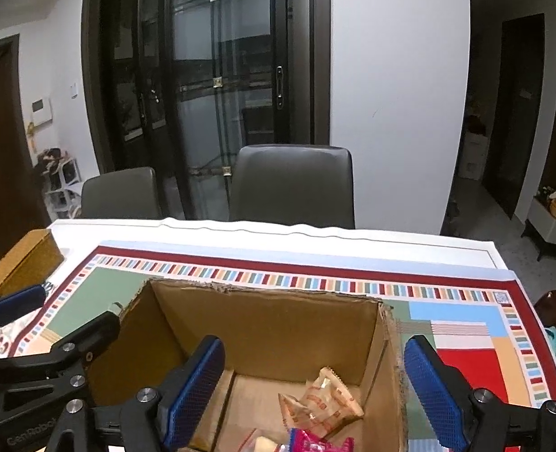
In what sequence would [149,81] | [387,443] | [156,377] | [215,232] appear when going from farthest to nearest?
[149,81], [215,232], [156,377], [387,443]

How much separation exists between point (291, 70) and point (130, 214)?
0.95 m

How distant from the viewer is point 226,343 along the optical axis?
282mm

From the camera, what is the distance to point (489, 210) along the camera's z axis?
7.034ft

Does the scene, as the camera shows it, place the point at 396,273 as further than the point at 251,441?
Yes

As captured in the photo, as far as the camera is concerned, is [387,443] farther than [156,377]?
No

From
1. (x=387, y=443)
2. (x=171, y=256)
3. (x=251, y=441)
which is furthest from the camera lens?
(x=171, y=256)

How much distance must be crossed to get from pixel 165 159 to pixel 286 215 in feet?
4.00

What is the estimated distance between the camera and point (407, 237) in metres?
0.56

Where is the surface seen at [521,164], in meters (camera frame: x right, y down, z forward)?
(2.228, -0.676, 1.819)

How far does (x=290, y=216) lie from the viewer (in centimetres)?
84.7

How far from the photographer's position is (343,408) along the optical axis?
0.23 meters

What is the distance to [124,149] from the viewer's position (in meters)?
1.84

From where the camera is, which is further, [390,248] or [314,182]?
[314,182]

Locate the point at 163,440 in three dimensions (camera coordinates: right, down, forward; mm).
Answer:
(-37, 61, 59)

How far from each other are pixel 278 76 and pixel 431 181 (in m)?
0.88

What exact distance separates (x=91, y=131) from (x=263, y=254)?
1.79 metres

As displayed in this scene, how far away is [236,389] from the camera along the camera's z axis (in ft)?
0.95

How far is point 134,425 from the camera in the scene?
2.36 inches

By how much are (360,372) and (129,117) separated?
2.19 meters

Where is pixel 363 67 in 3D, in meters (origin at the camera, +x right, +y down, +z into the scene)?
(0.333, -0.683, 1.005)

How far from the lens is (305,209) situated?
83.0 cm

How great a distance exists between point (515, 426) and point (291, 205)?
31.79 inches
